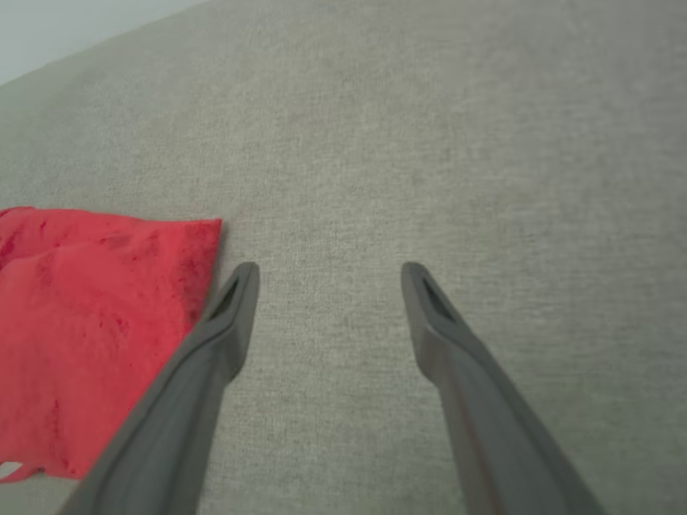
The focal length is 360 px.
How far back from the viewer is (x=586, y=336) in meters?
0.14

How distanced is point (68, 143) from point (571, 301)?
0.39 meters

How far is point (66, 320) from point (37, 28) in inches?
29.70

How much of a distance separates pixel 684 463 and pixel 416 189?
148 mm

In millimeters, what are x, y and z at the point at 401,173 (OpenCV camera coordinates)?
(30, -45, 188)

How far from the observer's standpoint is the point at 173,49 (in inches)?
12.78

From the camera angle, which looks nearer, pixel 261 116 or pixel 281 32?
pixel 261 116

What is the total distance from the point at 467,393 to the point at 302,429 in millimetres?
112

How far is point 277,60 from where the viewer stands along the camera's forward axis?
0.859ft

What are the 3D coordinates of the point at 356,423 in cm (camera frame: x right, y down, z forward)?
(0.5, 7.1, 15.4)

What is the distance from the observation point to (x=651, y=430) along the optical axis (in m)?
0.13

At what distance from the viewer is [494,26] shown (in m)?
0.22

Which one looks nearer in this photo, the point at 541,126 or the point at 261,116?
the point at 541,126

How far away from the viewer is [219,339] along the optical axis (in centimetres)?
7.6

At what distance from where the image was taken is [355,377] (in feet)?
0.52

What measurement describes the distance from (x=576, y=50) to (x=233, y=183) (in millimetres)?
209

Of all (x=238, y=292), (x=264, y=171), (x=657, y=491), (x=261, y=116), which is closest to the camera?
(x=238, y=292)

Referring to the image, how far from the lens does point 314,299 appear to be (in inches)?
6.91

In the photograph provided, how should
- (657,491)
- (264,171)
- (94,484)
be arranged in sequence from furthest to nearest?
1. (264,171)
2. (657,491)
3. (94,484)

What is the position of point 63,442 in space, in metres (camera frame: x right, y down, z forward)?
(-0.137, 0.091, 0.164)

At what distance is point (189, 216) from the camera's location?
215mm

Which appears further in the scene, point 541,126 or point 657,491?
point 541,126

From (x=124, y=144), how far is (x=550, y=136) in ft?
0.96
